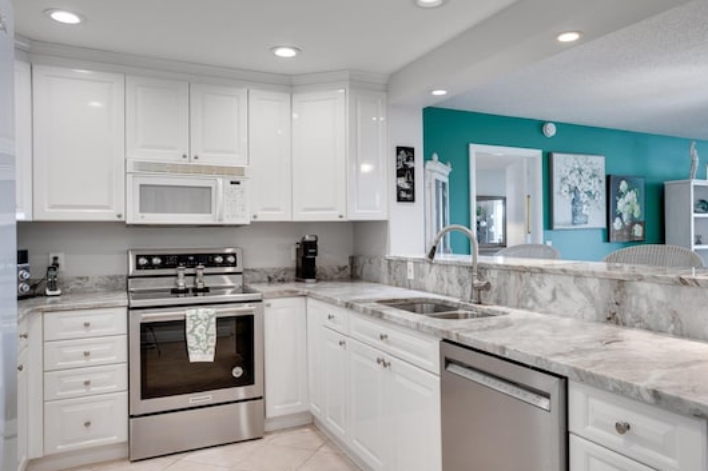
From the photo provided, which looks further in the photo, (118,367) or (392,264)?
(392,264)

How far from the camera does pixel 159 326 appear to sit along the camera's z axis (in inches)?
119

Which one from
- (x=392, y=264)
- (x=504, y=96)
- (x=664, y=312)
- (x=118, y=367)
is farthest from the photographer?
(x=504, y=96)

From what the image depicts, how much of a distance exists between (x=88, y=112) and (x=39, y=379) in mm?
1512

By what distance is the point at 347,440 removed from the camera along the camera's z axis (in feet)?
9.26

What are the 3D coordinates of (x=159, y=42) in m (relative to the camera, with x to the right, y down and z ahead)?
(-1.09, -1.09, 3.04)

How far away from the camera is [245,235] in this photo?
153 inches

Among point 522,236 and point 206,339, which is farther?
point 522,236

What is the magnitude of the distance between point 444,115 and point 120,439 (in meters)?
3.50

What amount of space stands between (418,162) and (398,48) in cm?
91

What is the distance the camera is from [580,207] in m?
5.51

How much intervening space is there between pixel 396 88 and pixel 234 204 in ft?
4.35

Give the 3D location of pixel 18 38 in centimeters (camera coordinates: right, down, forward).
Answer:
(-180, -106, 294)

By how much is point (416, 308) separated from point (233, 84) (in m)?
1.93

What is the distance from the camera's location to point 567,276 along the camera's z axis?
7.16 feet

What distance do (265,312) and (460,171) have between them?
94.7 inches

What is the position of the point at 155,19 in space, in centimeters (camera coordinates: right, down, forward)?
(-100, -109, 272)

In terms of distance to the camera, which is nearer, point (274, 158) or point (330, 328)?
point (330, 328)

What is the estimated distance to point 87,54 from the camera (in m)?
3.19

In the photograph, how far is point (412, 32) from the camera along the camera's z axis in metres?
2.87

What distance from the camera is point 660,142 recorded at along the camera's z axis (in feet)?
20.3

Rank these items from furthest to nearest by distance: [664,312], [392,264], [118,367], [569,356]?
[392,264] → [118,367] → [664,312] → [569,356]

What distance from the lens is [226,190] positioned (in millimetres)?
3488
